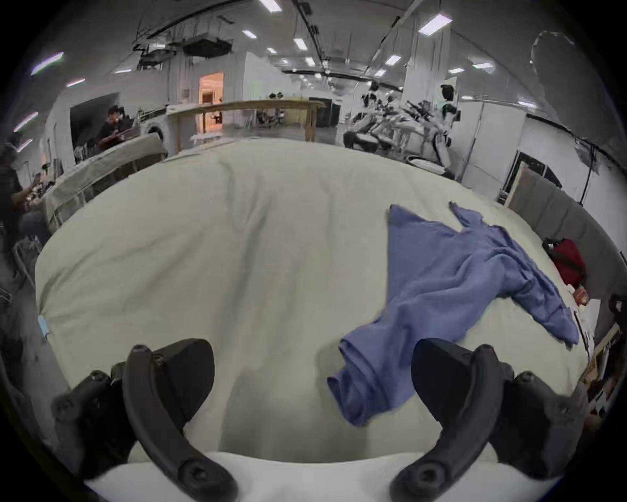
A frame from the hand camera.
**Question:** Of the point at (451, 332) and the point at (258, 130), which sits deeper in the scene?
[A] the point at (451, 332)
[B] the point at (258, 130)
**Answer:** B

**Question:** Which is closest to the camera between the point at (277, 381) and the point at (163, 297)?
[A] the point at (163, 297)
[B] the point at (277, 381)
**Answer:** B

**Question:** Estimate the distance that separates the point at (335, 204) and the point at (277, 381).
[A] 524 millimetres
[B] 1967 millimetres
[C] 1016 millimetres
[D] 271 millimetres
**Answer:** D

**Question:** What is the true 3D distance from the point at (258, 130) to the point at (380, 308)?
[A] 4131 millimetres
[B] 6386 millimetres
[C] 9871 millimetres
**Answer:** B

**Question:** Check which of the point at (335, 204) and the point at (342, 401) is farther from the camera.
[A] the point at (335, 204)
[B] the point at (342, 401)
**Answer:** A

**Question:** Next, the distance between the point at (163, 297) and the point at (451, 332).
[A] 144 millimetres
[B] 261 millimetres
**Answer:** B

